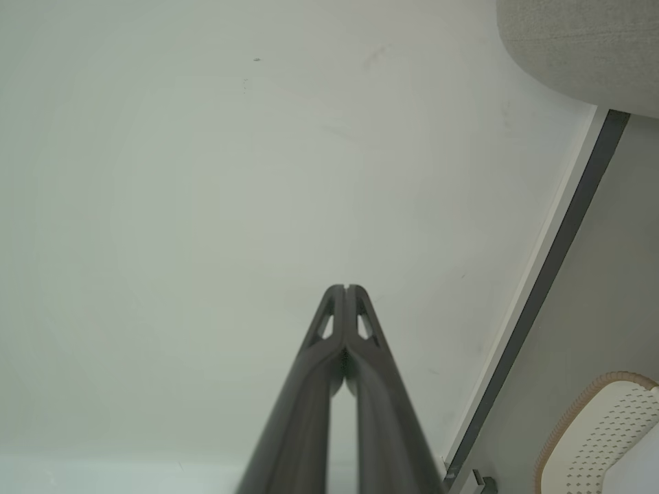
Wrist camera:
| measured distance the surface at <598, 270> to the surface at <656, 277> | 4 in |
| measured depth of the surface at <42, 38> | 19 in |
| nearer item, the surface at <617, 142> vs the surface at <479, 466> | the surface at <617, 142> |
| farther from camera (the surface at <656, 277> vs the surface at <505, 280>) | the surface at <505, 280> |
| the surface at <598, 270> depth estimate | 22 in |
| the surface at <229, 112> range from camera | 21 in |
